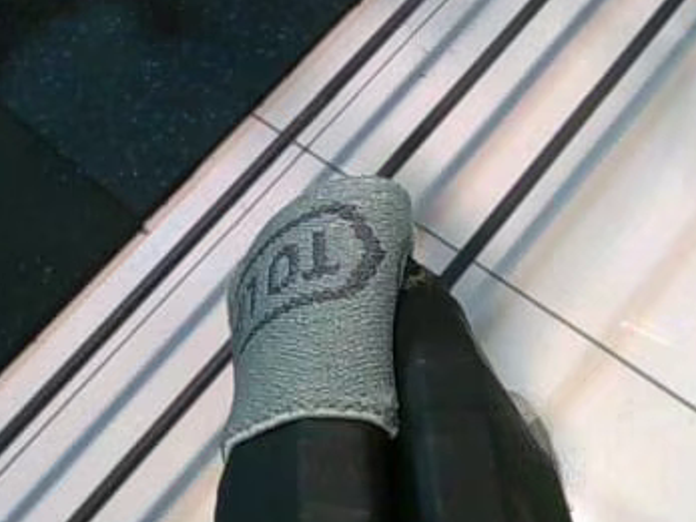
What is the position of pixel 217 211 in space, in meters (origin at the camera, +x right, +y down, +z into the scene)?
(-0.125, -0.047, 0.770)

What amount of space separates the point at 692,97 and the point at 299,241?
82.8 cm

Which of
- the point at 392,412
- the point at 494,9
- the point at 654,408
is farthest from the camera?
the point at 494,9

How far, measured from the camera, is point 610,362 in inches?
28.96

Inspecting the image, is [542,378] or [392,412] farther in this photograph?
[542,378]

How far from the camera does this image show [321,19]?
0.93 metres

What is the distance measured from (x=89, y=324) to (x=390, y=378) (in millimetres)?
802

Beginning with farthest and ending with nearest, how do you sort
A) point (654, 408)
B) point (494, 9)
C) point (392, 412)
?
point (494, 9) > point (654, 408) > point (392, 412)

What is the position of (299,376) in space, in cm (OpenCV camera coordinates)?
(-0.4, 1.0, 7.4)

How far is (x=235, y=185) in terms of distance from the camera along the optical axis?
0.78 m

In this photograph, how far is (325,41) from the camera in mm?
927

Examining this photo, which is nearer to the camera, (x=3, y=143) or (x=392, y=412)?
(x=392, y=412)

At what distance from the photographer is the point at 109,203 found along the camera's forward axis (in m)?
0.87

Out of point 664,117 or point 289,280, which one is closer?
point 289,280

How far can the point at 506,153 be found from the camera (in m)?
0.83

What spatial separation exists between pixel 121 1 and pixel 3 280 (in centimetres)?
38.4

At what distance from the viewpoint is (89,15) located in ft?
3.24

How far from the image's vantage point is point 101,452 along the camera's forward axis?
0.78 meters

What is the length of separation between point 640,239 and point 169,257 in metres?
0.44

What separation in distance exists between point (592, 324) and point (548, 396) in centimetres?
7.8

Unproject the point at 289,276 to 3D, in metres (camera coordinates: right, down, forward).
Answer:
(-0.006, 0.001, 0.084)

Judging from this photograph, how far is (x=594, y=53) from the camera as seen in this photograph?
86.1cm

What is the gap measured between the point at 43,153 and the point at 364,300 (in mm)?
914
